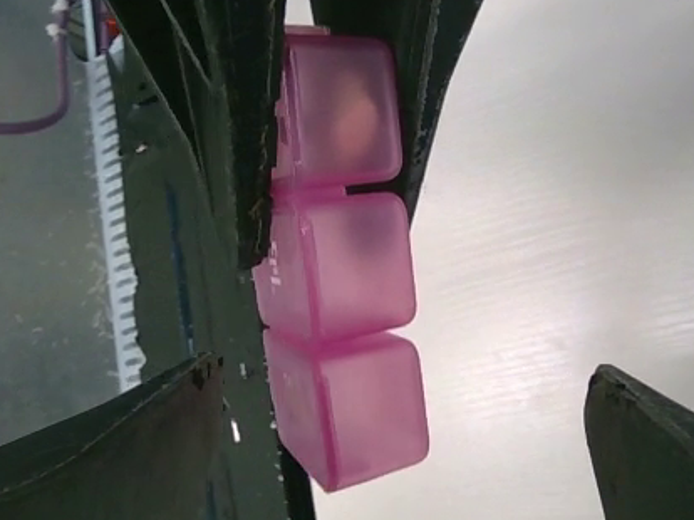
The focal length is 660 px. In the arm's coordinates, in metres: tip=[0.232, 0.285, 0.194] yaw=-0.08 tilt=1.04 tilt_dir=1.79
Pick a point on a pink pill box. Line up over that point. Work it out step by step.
Pink pill box: at (349, 405)
Going straight down, the gripper lands at: (400, 375)
Error right in the image: about 0.005 m (measured in the arm's xy plane; from this camera angle, the point appears left of the landing spot)
Error up in the image: about -0.005 m
Image right, in the arm's axes = (cos(yaw), sin(yaw)) = (cos(-0.08), sin(-0.08)) = (0.997, -0.080)
Image up, in the arm's axes = (-sin(yaw), cos(yaw)) = (0.080, 0.997)
Move = error right * image right + error up * image up = 0.005 * (0.997, -0.080) + (-0.005) * (0.080, 0.997) = (0.005, -0.005) m
Target = tip + move = (0.232, 0.285) + (0.005, -0.005) = (0.237, 0.280) m
Distance to move = sqrt(0.005^2 + (-0.005)^2) = 0.007 m
Already lined up (within 0.02 m)? 0.007 < 0.02, so yes
